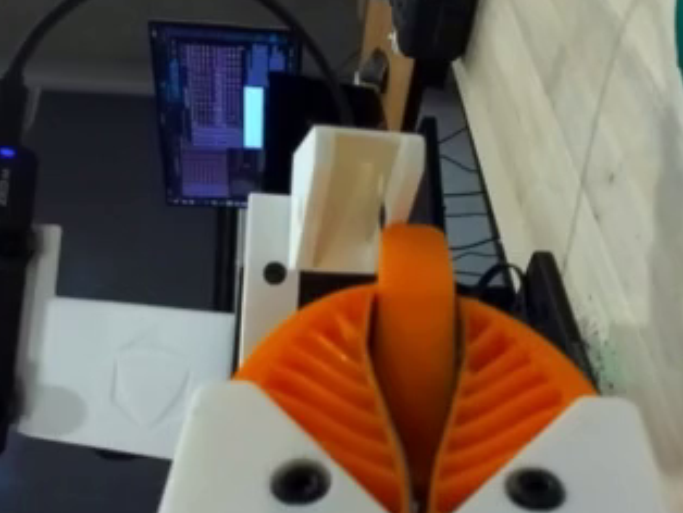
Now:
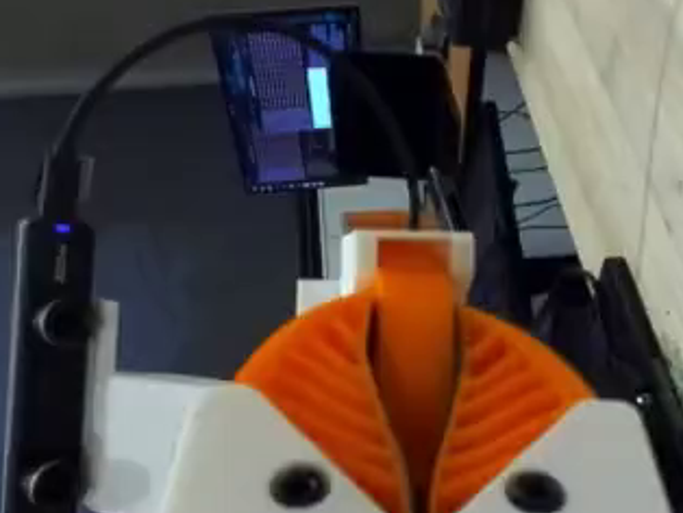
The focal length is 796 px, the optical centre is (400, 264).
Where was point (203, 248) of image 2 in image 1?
[115, 258]
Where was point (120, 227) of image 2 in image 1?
hidden
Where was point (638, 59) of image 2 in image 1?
[581, 67]
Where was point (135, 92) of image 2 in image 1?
[67, 94]
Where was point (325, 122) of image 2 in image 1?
[255, 142]
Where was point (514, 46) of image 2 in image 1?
[459, 65]
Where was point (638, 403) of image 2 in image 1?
hidden
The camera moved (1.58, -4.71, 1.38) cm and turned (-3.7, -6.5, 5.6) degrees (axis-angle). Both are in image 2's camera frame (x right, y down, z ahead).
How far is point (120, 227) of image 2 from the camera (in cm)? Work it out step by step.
Match in image 1: hidden, so can't triangulate
Estimated depth ≈ 212.0 cm
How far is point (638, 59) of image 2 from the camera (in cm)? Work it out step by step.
Match in image 1: (581, 67)
Lens distortion: small
Without the rotation = (581, 67) rotated by (3.7, 6.5, -5.6) degrees = (659, -18)
Disparity in y = -18 - 59 = -77 px
Pixels from centre = -18 - 264 = -282 px
Depth = (focal length · move down - pixels from centre · move ahead) / disparity = (796 · (-4.71) - (-282) · 1.38) / (-77) = (-3749.16 - (-389.16)) / (-77) = -3360 / (-77) = 43.6 cm
